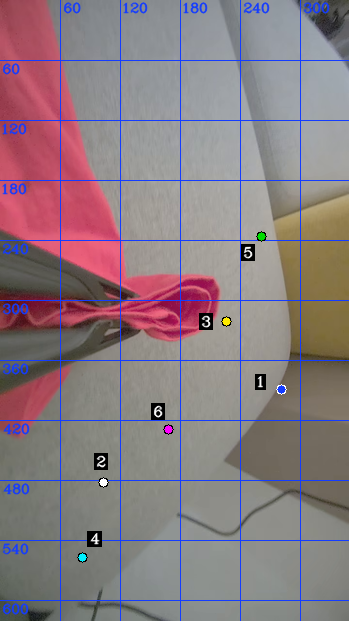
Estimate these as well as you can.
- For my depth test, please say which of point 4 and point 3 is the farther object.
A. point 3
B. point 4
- A
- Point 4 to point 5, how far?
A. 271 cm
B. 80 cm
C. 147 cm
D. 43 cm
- D
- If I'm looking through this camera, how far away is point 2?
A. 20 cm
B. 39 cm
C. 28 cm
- A
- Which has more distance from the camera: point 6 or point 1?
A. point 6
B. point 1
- B
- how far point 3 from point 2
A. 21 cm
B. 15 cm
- A
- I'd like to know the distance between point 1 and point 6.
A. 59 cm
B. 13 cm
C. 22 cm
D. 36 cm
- D
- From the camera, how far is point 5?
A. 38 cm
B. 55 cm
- A
